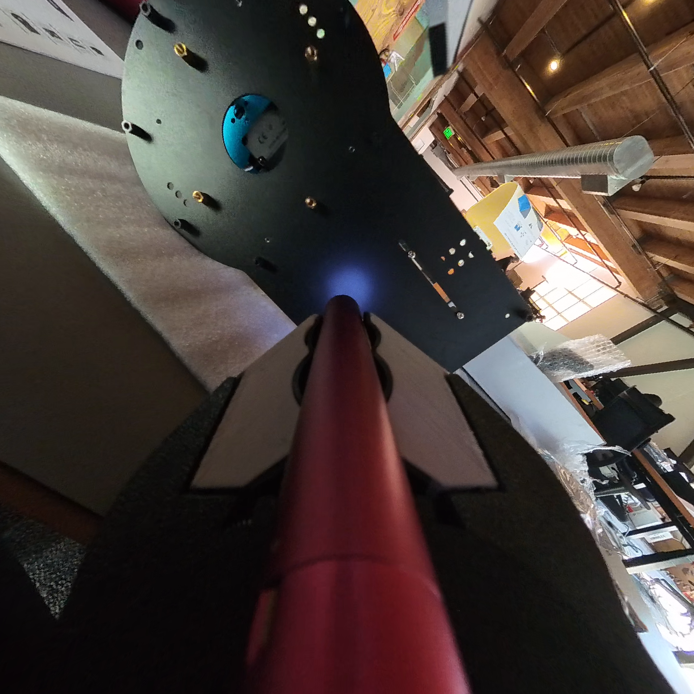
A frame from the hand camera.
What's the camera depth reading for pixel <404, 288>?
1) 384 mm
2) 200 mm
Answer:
2
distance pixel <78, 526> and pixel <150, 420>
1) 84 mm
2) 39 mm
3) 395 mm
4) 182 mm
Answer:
2
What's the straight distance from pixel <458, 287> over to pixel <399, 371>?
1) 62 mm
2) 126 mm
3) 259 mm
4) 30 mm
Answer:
2
